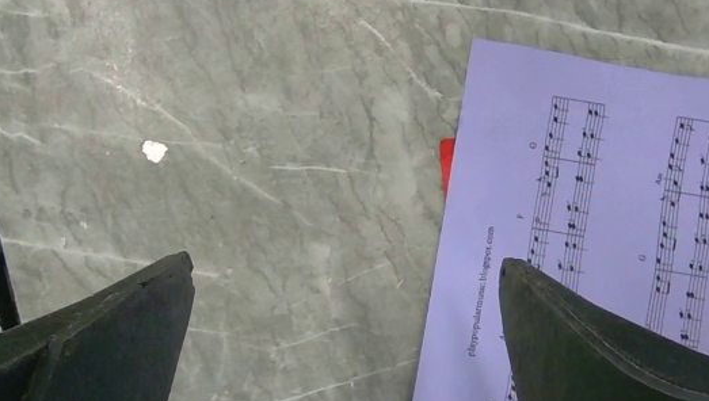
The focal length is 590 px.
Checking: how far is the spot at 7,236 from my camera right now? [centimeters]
24.8
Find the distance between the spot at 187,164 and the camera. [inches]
9.7
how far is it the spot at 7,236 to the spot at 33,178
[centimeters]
2.7
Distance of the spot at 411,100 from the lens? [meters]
0.246
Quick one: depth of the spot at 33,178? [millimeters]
247
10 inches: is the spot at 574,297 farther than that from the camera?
No.
